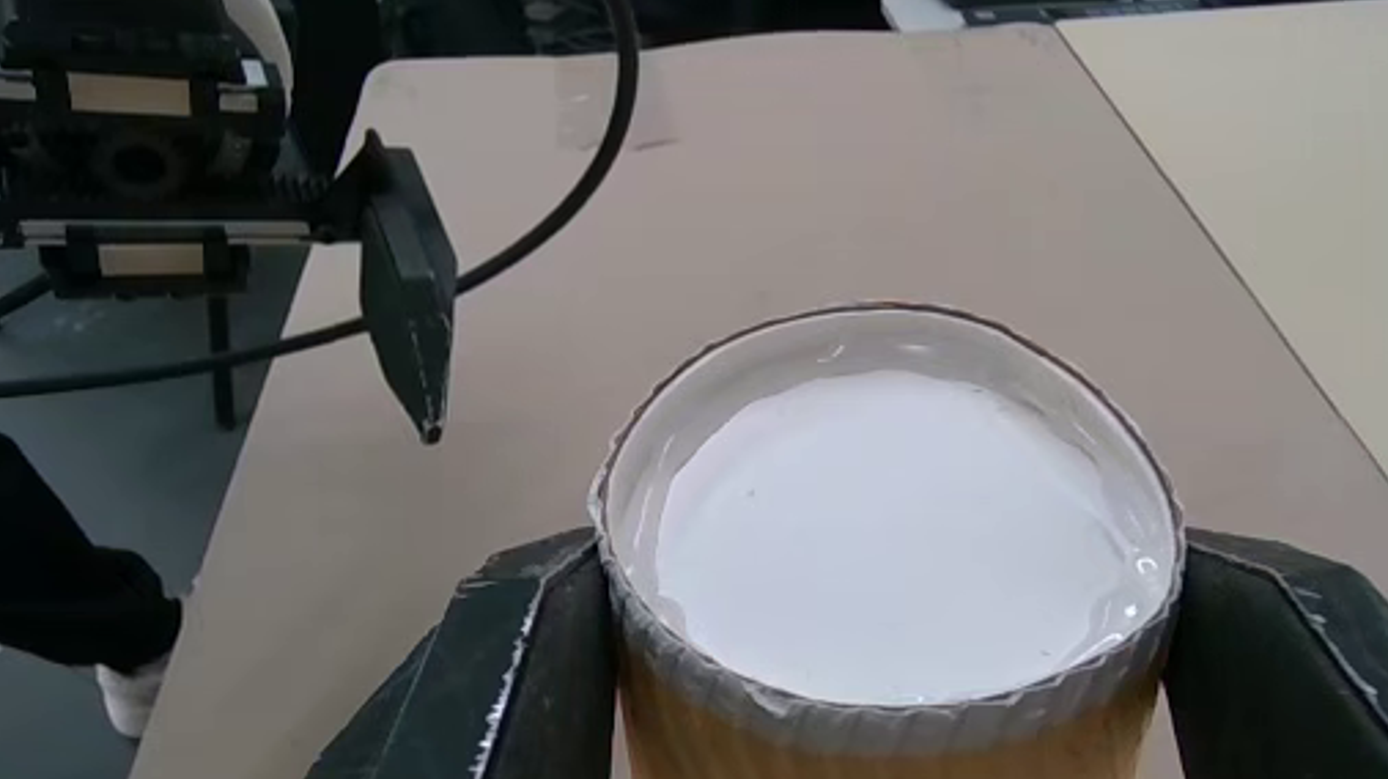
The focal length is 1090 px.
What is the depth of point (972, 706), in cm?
8.3
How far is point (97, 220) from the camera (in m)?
0.211
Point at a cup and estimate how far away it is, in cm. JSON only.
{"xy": [892, 544], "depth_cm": 9.9}
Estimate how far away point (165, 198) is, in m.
0.218
